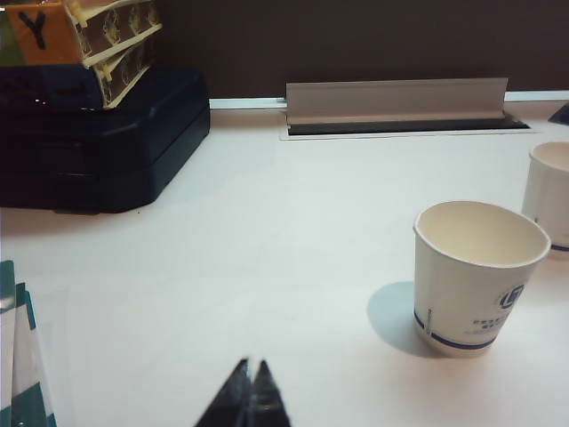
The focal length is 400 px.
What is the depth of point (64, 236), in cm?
39.6
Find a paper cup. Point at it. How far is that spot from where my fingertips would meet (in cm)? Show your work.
Where the fingertips would meet: at (252, 376), depth ≈ 9.5 cm
Paper cup: at (478, 251), depth ≈ 28.1 cm
Ahead = object depth - fingertip depth = 28.1 - 9.5 = 18.6 cm
Right of the fingertips ≈ 13.9 cm
Down from the fingertips ≈ -1.2 cm
Total distance = √(ahead² + right² + down²) = √(18.6² + 13.9² + (-1.2)²) = 23.3 cm
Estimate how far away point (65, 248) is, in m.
0.379
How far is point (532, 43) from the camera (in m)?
0.679
